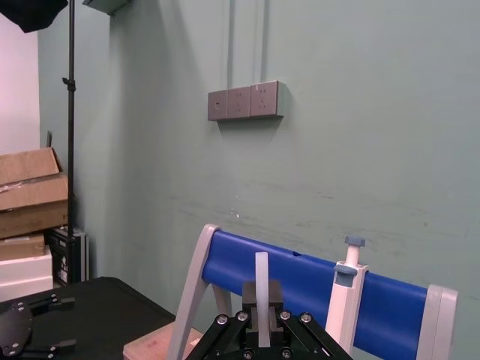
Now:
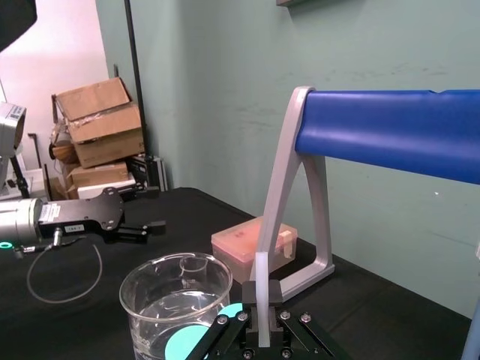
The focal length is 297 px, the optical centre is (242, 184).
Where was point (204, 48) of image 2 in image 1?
[142, 137]
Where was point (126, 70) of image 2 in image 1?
[60, 141]
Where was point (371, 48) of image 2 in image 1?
[281, 168]
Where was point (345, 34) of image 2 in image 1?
[262, 153]
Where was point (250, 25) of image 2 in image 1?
[186, 128]
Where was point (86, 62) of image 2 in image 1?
[16, 125]
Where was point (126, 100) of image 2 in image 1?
[55, 171]
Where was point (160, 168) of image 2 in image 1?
[83, 244]
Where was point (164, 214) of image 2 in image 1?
[78, 313]
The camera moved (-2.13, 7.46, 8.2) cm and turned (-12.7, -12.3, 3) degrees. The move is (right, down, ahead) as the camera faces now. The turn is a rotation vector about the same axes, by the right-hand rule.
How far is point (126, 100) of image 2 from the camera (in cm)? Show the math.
In image 1: (55, 171)
Lens distortion: small
Without the rotation = (55, 171) rotated by (12.7, 12.3, -3) degrees = (129, 116)
Parallax in y = 116 - 100 = 16 px
Pixels from centre = 116 - 184 = -68 px
Depth = (focal length × move down - pixels from centre × move ahead) / parallax = (297 × 7.46 - (-68) × 8.2) / 16 = (2215.62 - (-557.6)) / 16 = 2773.22 / 16 = 173.3 cm
